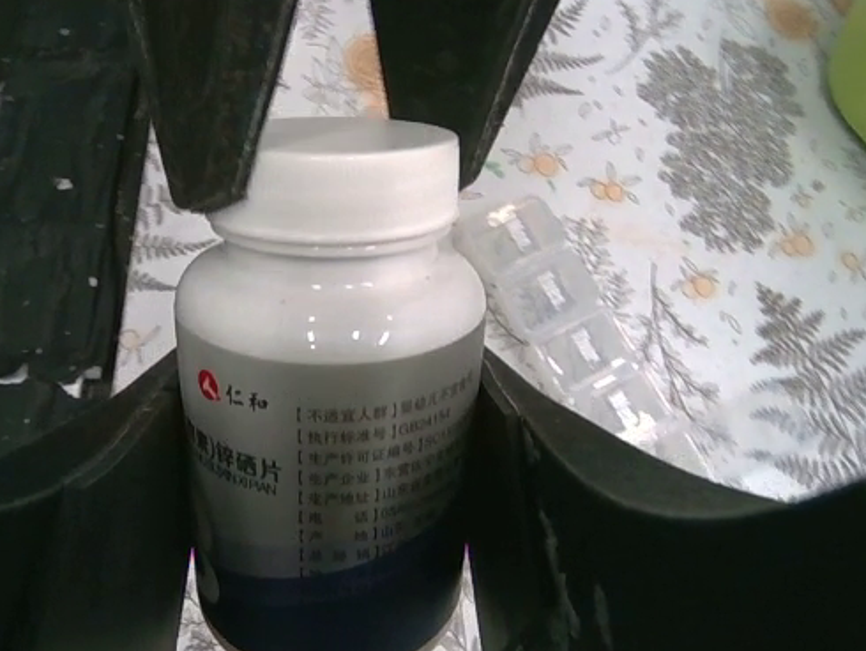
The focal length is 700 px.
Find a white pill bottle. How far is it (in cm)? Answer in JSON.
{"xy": [333, 317], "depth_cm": 9.5}
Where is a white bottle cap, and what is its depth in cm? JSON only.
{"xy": [336, 181], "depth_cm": 9.2}
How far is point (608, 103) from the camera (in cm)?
36.1
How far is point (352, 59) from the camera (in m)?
0.36
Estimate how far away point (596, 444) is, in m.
0.09
